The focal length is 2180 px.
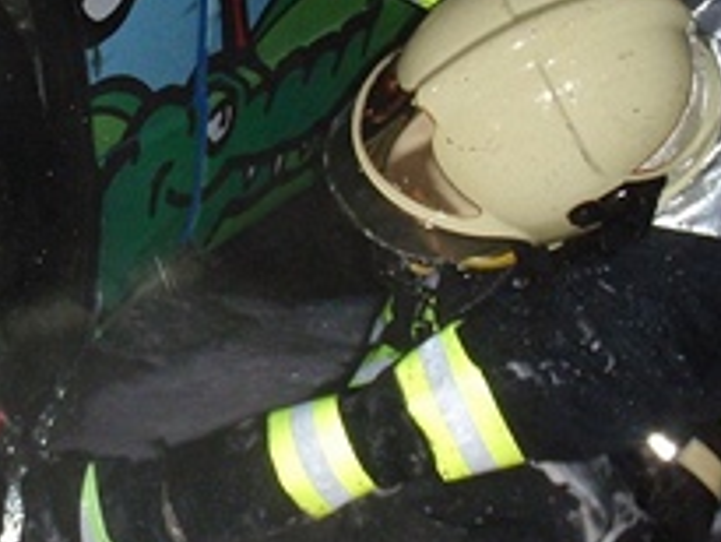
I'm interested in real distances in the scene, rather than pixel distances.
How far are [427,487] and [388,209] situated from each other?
0.62 meters

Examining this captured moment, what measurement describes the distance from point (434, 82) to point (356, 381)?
71cm

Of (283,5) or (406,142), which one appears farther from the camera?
(283,5)

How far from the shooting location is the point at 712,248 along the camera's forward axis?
3244mm

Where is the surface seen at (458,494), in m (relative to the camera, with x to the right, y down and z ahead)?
(0.16, 0.36, 3.56)

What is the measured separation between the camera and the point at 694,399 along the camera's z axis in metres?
3.24

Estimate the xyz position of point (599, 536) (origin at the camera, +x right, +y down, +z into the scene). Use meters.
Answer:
(0.38, 0.42, 3.55)

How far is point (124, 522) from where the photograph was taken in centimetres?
322

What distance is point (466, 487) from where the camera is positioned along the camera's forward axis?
11.6ft

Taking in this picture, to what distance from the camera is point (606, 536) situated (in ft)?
11.7

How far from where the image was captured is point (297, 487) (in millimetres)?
3177

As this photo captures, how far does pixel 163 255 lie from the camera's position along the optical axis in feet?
12.7

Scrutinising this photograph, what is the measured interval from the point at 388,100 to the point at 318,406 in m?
0.45

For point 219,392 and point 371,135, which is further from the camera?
point 219,392

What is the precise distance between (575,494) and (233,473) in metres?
0.61

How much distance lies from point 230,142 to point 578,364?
1.01m

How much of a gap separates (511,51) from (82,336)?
91cm

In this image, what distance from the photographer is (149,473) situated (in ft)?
10.6

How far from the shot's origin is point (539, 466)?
3498 mm

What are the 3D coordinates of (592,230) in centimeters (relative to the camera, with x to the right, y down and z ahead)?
(32, -6, 312)

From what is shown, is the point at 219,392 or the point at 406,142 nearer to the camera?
the point at 406,142
